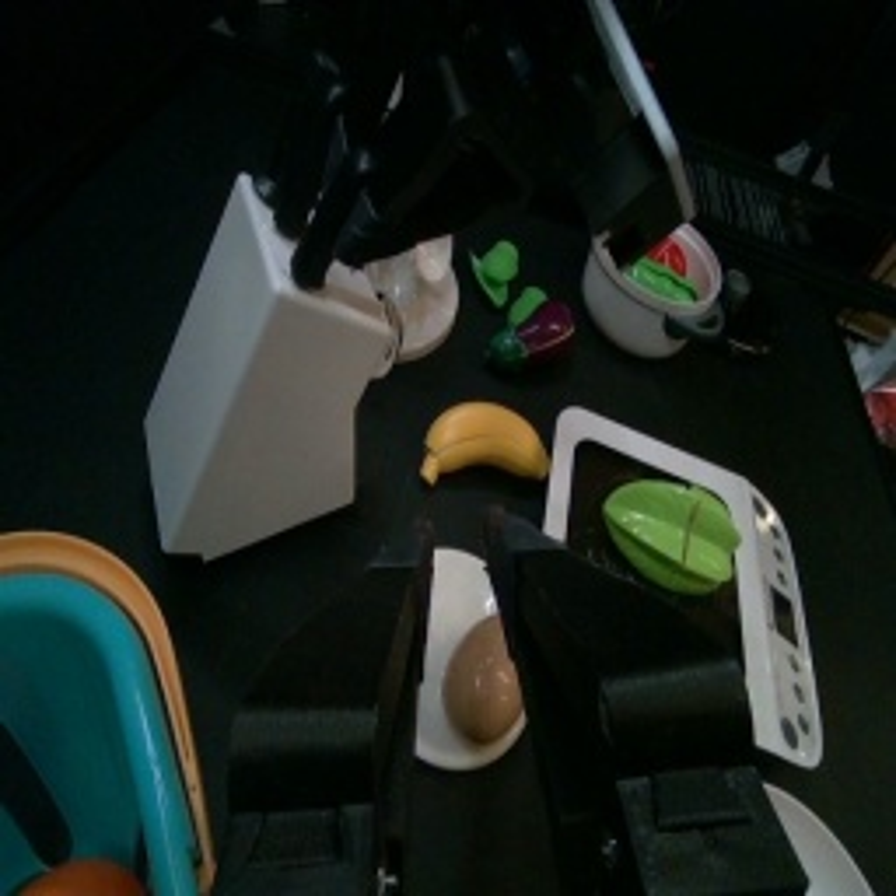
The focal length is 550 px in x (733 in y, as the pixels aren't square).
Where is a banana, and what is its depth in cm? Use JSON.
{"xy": [467, 435], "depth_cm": 36.6}
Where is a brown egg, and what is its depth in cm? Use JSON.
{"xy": [481, 687], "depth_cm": 26.9}
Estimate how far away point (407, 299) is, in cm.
40.7
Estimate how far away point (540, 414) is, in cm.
41.7
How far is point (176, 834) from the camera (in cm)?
14.7
